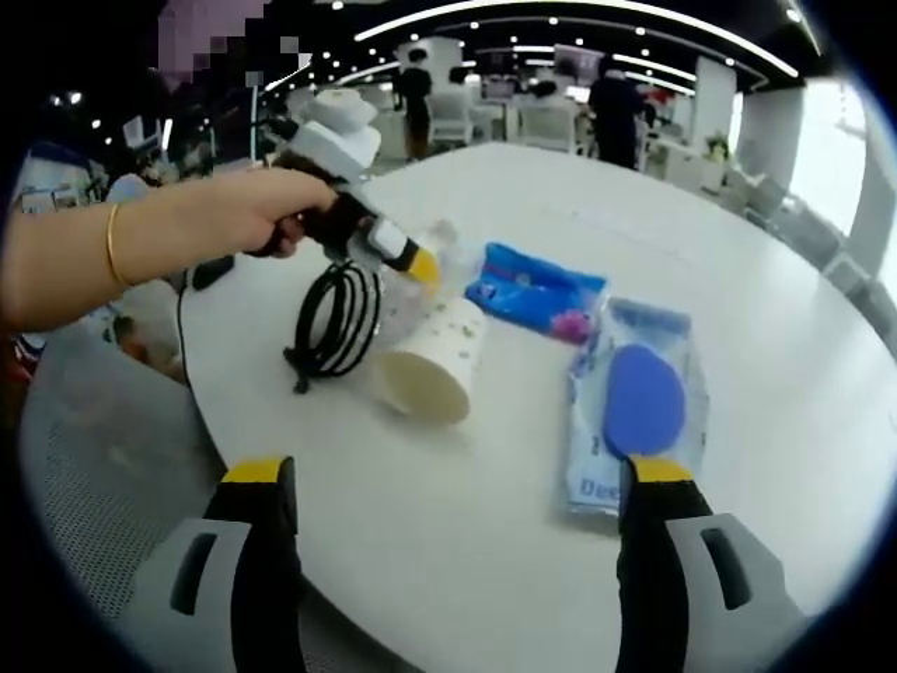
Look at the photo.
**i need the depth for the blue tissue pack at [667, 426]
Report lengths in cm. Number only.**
17.5

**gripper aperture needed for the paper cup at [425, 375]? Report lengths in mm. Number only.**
54

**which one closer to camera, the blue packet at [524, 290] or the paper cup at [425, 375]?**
paper cup

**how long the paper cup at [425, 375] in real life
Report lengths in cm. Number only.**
8.5

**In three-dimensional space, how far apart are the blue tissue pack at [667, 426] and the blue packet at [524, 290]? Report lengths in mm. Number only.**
185

